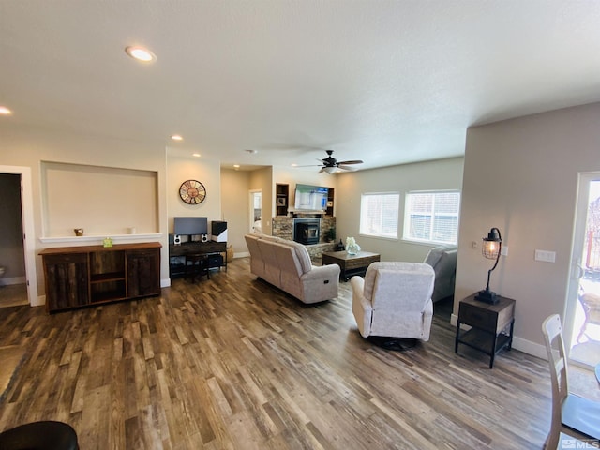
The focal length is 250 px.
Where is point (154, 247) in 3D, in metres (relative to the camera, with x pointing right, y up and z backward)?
(-2.52, -0.40, -4.37)

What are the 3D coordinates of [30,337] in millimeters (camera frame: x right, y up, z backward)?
(-3270, -1359, -3068)

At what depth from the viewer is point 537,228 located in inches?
115

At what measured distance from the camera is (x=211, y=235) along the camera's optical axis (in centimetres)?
625

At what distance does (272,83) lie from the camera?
2336 mm

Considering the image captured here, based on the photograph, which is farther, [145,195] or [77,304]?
[145,195]

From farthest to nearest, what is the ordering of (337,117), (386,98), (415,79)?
(337,117) → (386,98) → (415,79)

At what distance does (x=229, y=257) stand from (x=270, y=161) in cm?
303

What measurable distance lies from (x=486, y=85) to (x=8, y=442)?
4.03 metres

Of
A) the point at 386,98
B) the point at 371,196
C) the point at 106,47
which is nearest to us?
the point at 106,47

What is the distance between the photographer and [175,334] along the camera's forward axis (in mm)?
3230

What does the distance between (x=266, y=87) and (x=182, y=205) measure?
4.37 metres

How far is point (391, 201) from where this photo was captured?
22.9 ft

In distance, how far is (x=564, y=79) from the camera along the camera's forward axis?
6.98 feet

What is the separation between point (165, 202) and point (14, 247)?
310 cm

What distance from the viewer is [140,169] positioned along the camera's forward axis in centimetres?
462

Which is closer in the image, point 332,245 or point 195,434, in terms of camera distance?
point 195,434

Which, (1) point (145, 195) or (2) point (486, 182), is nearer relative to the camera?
(2) point (486, 182)

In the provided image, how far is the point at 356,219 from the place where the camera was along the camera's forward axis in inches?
309

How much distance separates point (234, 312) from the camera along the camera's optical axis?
391cm

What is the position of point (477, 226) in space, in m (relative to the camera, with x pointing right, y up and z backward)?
(2.37, -0.02, -3.38)

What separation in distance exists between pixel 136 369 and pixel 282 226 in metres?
5.06

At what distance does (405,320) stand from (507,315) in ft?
3.81
